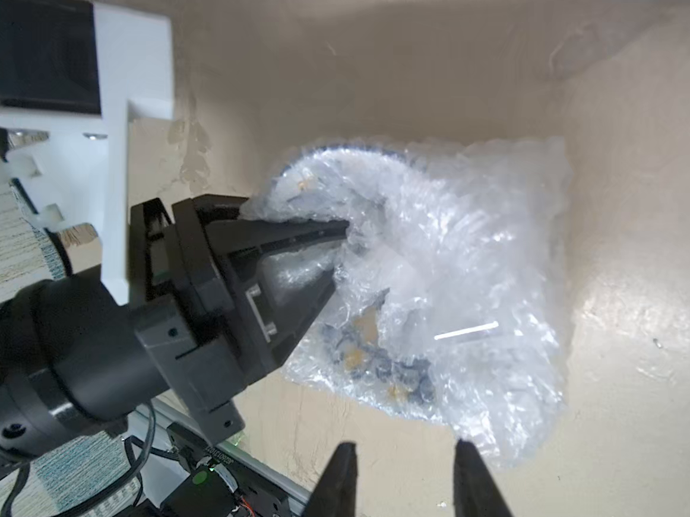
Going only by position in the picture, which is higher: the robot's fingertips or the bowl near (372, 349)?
The bowl near (372, 349) is higher in the picture.

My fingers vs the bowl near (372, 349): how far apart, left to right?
I'd say 0.017 m left.

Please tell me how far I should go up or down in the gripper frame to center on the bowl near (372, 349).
You'd move 0.038 m down.

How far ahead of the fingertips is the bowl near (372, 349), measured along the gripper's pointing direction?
0.085 m from the fingertips.

